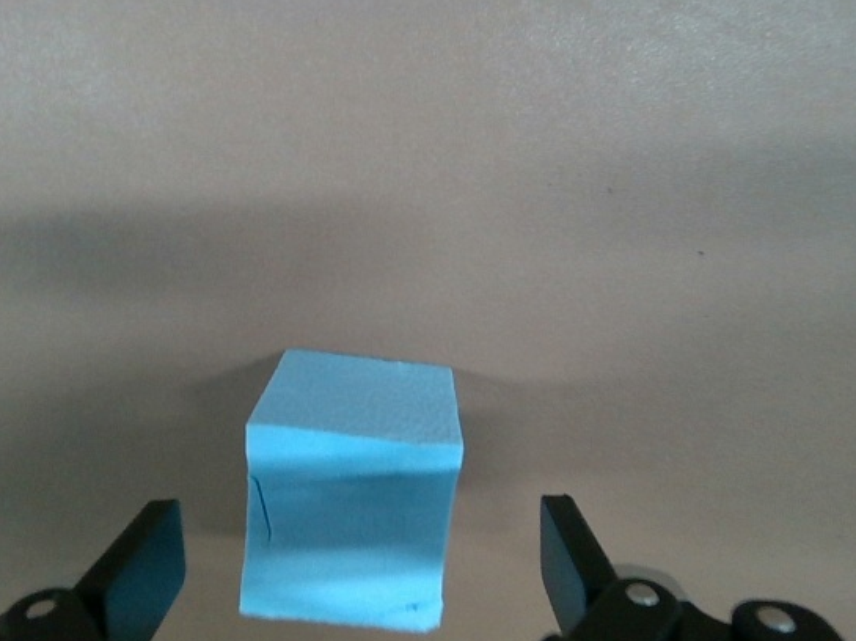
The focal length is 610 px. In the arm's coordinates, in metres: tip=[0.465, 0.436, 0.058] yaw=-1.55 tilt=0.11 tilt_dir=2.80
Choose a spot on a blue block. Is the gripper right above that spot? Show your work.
Blue block: pixel (352, 508)
Where the gripper would land: (363, 508)
Error right in the picture ≈ -0.003 m
Error up in the picture ≈ 0.000 m
Picture right, in the arm's axes = (cos(yaw), sin(yaw)) = (cos(-1.55), sin(-1.55)) = (0.021, -1.000)
Picture up, in the arm's axes = (-sin(yaw), cos(yaw)) = (1.000, 0.021)
Move = error right · picture right + error up · picture up = -0.003 · (0.021, -1.000) + 0.000 · (1.000, 0.021) = (0.000, 0.003) m
Goal = tip + move = (0.465, 0.436) + (0.000, 0.003) = (0.465, 0.439) m
Length of the move = √(0.000² + 0.003²) = 0.003 m
Lined up (within 0.02 m)? 0.003 < 0.02, so yes
